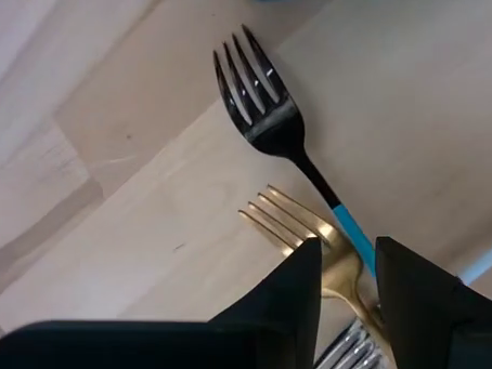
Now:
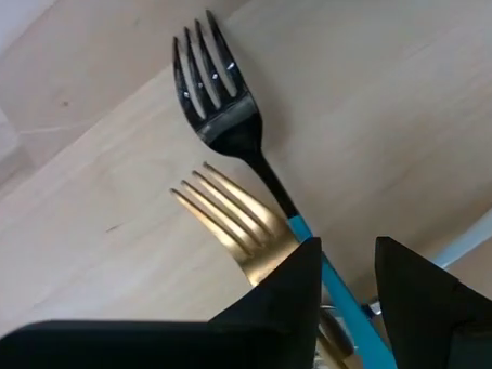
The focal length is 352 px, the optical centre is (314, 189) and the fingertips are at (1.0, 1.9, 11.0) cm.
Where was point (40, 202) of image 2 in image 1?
[111, 227]
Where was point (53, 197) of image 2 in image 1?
[123, 222]
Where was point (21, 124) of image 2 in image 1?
[90, 158]
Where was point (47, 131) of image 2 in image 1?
[114, 162]
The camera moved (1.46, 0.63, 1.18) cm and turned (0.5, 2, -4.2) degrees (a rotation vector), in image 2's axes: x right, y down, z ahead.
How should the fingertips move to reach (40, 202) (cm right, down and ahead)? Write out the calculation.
Match in image 1: (111, 227)
Lens distortion: small
With the camera's turn undone = (111, 227) rotated by (-0.5, -2, 4.2) degrees = (92, 215)
Shift in x = 92 - 40 = 52 px
Pixels from centre = 92 - 314 = -222 px
Depth = (focal length × move right - pixels from centre × move ahead) / shift = (352 × 1.46 - (-222) × 1.18) / 52 = (513.92 - (-261.96)) / 52 = 775.88 / 52 = 14.9 cm
Right of the camera ≈ -11.8 cm
Down from the camera ≈ 0.6 cm
From the fingertips = (right, down, depth) - fingertips = (-11.8, 0.6, 14.9) - (1.0, 1.9, 11.0) = (-12.8, -1.3, 3.9) cm
Between the fingers? no
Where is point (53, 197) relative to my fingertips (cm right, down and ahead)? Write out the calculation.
Match in image 1: (123, 222)
Lens distortion: small
With the camera's turn undone = (123, 222) rotated by (-0.5, -2, 4.2) degrees = (105, 211)
Shift in x = 105 - 53 = 52 px
Pixels from centre = 105 - 314 = -209 px
Depth = (focal length × move right - pixels from centre × move ahead) / shift = (352 × 1.46 - (-209) × 1.18) / 52 = (513.92 - (-246.62)) / 52 = 760.54 / 52 = 14.6 cm
Right of the camera ≈ -11.0 cm
Down from the camera ≈ 0.3 cm
From the fingertips = (right, down, depth) - fingertips = (-11.0, 0.3, 14.6) - (1.0, 1.9, 11.0) = (-12.0, -1.6, 3.6) cm
Between the fingers? no
